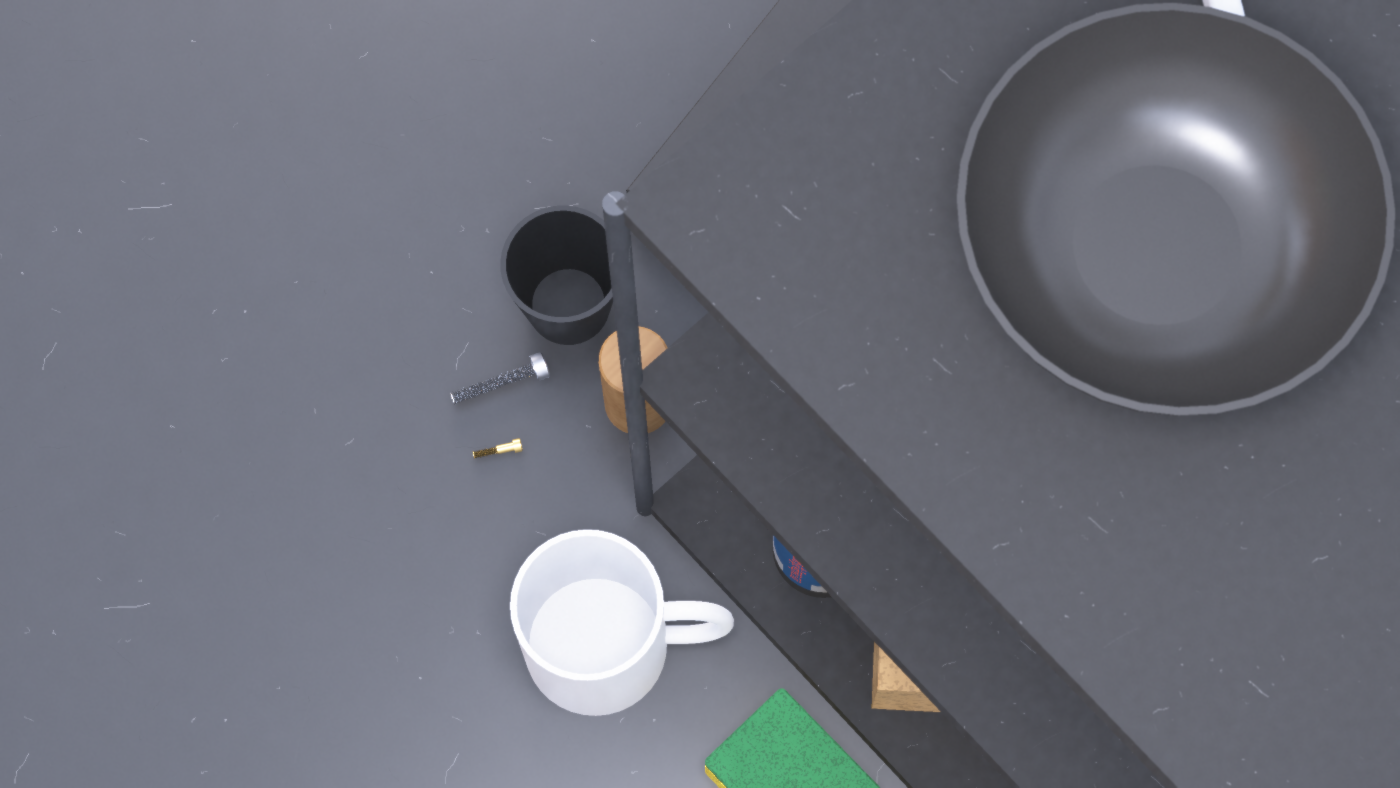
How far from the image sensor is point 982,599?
129.4 centimetres

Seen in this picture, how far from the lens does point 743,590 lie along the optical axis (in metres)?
1.543

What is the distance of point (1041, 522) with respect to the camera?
1.055 m

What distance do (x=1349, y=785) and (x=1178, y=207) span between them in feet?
0.753

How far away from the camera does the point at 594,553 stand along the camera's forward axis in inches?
58.84

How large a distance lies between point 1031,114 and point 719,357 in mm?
294

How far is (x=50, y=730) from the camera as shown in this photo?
1.539 m

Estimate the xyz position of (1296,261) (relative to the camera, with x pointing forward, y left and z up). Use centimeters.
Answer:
(107.1, -22.8, 5.1)

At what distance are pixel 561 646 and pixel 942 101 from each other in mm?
540

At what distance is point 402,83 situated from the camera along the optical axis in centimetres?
164.3

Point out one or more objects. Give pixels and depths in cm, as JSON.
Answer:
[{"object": "bolt", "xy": [500, 449], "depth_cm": 157.5}, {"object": "cup", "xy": [559, 273], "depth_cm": 160.6}]

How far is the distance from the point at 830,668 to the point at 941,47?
512 mm

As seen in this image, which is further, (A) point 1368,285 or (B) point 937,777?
(B) point 937,777

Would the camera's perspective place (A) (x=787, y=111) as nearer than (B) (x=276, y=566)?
Yes

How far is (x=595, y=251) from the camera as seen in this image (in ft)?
5.160

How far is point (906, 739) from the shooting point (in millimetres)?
1520

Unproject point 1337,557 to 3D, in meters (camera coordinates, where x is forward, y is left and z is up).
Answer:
(1.050, -0.239, -0.061)

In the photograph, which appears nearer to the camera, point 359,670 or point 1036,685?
point 1036,685
